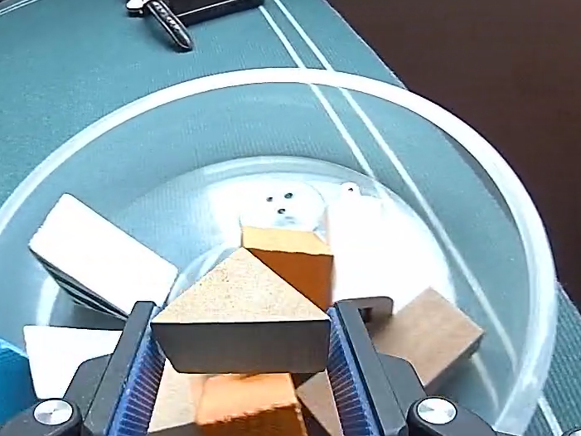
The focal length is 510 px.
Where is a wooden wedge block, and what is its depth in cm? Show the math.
Pixel: (239, 318)
Edges: (160, 311), (323, 311)
Apparent span = 323 - 160 = 163 px
True span: about 3.5 cm
Depth = focal length * true span / apparent span = 510 * 3.5 / 163 = 11.0 cm
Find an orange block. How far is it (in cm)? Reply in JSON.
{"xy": [248, 419], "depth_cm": 13.2}
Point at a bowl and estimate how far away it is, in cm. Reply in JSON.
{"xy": [202, 157], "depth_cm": 25.8}
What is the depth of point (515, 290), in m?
0.16
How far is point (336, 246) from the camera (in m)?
0.17
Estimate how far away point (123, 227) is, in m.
0.24
